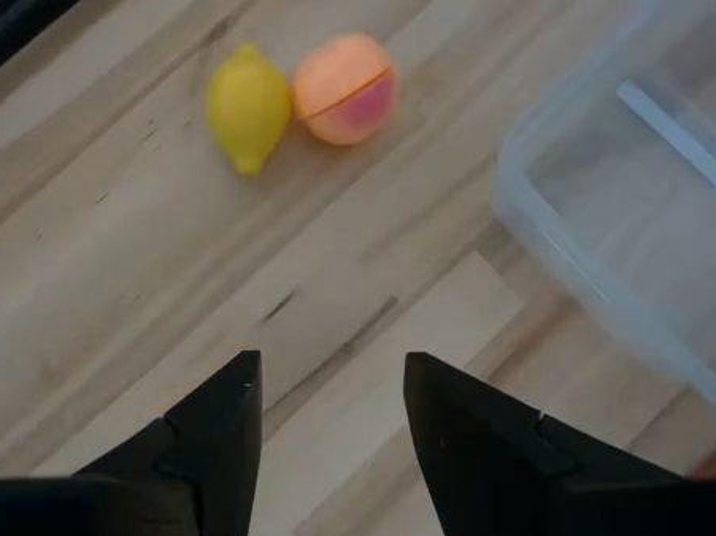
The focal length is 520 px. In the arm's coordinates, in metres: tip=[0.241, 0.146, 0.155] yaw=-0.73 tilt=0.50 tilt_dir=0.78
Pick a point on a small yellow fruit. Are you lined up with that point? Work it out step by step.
Small yellow fruit: pixel (248, 89)
Going straight down, the gripper lands at: (299, 373)
Gap right in the image: about -0.026 m
Gap up in the image: about 0.134 m
Image right, in the arm's axes = (cos(yaw), sin(yaw)) = (cos(-0.73), sin(-0.73)) = (0.745, -0.667)
Image up, in the arm's axes = (-sin(yaw), cos(yaw)) = (0.667, 0.745)
Move = gap right * image right + gap up * image up = -0.026 * (0.745, -0.667) + 0.134 * (0.667, 0.745) = (0.070, 0.117) m
Goal = tip + move = (0.241, 0.146) + (0.070, 0.117) = (0.311, 0.263) m
Distance to move = sqrt(0.070^2 + 0.117^2) = 0.136 m
Lined up (within 0.02 m)? 0.136 >= 0.02, so no
